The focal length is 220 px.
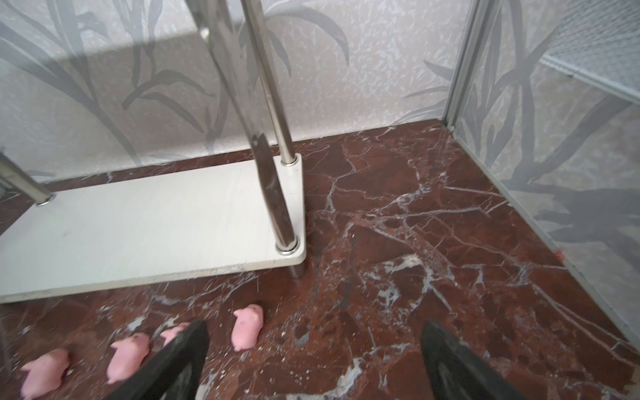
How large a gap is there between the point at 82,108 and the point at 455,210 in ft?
2.598

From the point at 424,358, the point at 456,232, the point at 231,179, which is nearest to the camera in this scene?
the point at 424,358

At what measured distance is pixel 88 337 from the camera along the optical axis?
0.307 meters

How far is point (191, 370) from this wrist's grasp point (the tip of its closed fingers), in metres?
0.045

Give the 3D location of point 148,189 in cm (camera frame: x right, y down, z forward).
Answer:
(-28.4, -2.0, 39.5)

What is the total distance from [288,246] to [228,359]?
0.467 feet

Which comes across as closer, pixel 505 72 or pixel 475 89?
pixel 505 72

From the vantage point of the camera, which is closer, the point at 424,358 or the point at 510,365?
the point at 424,358

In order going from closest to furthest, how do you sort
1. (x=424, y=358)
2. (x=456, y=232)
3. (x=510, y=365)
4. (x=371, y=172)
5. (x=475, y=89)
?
(x=424, y=358)
(x=510, y=365)
(x=456, y=232)
(x=371, y=172)
(x=475, y=89)

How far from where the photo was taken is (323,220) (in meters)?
0.378

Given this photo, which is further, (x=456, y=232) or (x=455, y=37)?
(x=455, y=37)

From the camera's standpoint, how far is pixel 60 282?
0.291 metres

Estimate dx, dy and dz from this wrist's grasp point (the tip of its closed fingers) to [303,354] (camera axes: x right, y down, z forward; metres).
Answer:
(-0.008, 0.113, 0.162)

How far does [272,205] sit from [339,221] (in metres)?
0.177

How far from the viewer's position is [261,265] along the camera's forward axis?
27.3cm

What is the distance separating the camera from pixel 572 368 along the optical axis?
217mm

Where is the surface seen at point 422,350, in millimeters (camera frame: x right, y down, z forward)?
(46, 58, 94)

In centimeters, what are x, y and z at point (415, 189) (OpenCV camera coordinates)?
(18.1, -1.9, 39.3)

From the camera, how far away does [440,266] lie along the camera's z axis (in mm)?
299

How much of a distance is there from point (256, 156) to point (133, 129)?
55.6 centimetres

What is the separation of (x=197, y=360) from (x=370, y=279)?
251 mm

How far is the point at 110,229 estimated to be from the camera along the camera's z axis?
1.129ft

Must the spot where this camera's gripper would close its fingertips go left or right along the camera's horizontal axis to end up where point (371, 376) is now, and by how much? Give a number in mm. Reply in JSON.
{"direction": "right", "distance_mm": 64}

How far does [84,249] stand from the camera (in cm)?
32.3

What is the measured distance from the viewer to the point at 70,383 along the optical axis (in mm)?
272

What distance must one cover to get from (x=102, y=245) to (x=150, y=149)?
0.348 m

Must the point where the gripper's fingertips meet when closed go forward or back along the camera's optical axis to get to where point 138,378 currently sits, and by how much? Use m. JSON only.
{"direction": "back", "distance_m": 0.029}
